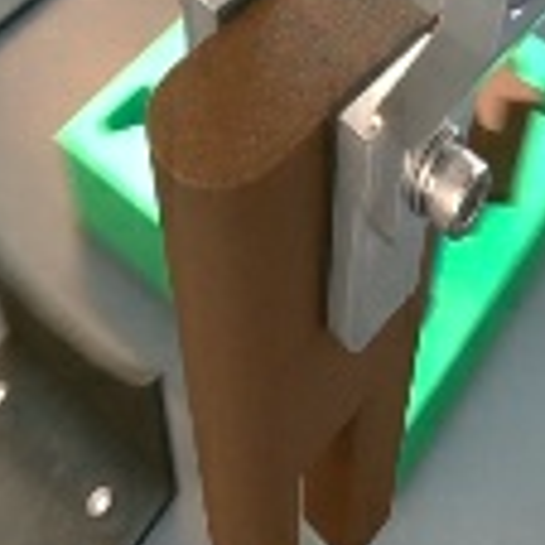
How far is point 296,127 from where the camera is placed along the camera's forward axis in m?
0.117

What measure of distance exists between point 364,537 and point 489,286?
0.540 feet

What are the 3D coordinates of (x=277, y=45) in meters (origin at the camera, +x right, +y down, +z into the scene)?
(0.001, -0.027, 0.127)

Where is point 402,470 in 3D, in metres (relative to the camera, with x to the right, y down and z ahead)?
(0.064, 0.073, 0.364)

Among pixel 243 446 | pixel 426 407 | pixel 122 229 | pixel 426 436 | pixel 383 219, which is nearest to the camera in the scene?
pixel 383 219

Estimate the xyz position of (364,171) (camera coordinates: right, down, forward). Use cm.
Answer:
(1.4, -1.2, 11.9)

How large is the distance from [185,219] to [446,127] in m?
0.042

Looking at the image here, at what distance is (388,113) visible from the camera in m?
0.116

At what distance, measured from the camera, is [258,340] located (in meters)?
0.135

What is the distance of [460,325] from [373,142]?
0.834ft

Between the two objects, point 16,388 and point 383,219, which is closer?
point 383,219

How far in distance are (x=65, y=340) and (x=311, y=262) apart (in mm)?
237

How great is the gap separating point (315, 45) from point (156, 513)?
264 mm

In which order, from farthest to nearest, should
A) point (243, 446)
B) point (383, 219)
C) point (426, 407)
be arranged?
point (426, 407) > point (243, 446) > point (383, 219)

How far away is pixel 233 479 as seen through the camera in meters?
0.162

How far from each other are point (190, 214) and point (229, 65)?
0.068 feet

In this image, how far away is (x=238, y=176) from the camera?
11.4 cm

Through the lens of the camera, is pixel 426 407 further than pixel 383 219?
Yes

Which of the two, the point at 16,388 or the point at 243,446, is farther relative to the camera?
the point at 16,388

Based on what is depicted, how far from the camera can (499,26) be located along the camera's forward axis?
0.101 meters

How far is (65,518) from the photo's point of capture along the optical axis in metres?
0.353

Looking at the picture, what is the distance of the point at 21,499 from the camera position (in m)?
0.358

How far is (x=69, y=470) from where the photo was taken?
0.366m
